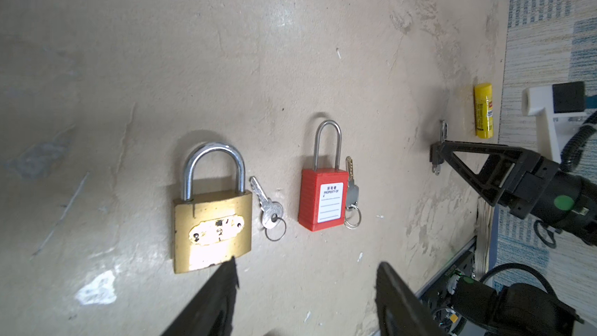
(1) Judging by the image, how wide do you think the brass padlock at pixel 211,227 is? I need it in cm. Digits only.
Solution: 4.5
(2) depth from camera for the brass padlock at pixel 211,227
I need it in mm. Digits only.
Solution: 142
